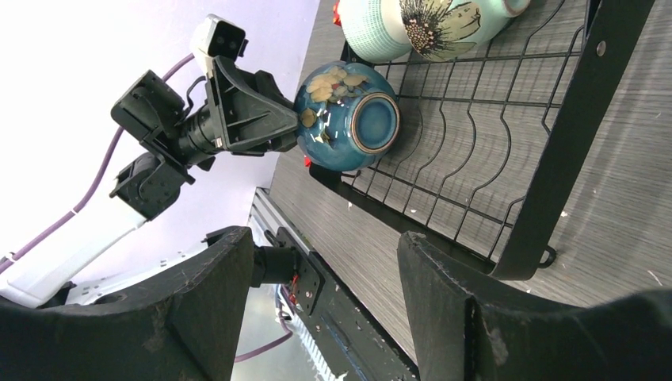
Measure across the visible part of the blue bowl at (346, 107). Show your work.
Actual span ≈ 11.2 cm
Opposite edges: (341, 61), (352, 170)
Span in the image = √((352 - 341)² + (170 - 61)²) = 110 px
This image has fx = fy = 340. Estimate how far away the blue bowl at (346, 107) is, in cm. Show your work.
Depth = focal length · actual span / span in the image = 340 · 11.2 / 110 = 34.6 cm
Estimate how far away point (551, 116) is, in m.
0.260
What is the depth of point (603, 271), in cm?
22.0
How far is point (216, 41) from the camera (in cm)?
38.0
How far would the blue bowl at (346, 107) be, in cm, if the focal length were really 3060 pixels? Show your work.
Depth = focal length · actual span / span in the image = 3060 · 11.2 / 110 = 311.6 cm
